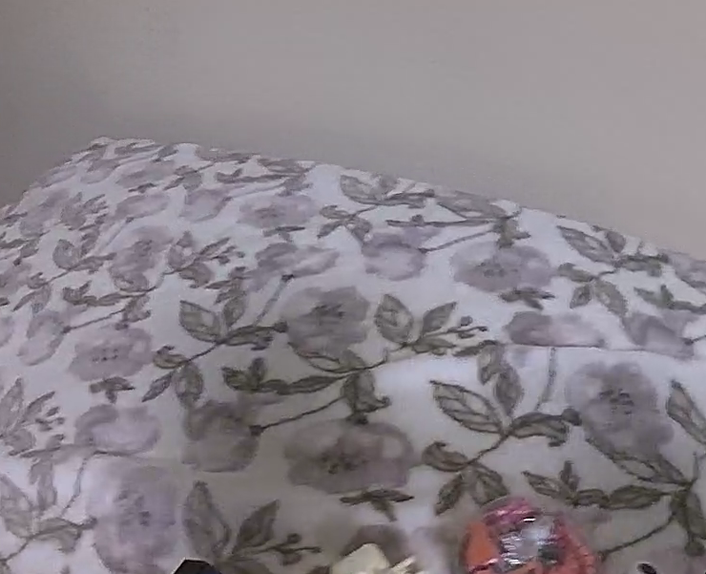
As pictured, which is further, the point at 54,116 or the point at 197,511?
the point at 54,116

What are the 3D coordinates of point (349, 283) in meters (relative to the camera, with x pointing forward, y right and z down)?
(0.443, -0.003, -0.003)

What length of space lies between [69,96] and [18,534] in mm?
667

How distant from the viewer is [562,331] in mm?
382

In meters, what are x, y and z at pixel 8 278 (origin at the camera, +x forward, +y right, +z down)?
(0.527, -0.354, -0.026)

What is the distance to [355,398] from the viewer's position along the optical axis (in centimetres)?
35.9

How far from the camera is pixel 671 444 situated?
30.1cm

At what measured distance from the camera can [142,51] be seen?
653 mm

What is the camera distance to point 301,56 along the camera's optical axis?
0.554 metres

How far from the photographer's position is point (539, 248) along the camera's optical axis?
45.2 cm

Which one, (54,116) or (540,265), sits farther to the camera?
(54,116)

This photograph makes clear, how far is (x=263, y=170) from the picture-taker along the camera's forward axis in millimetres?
598

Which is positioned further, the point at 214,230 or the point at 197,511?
the point at 214,230

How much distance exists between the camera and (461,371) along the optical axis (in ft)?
1.200

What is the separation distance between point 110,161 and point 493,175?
0.464m

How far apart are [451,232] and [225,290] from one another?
0.612 ft

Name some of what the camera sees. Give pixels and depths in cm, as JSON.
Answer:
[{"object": "round pink-orange case", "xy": [530, 570], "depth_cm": 24.0}]

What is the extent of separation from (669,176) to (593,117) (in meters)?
0.077
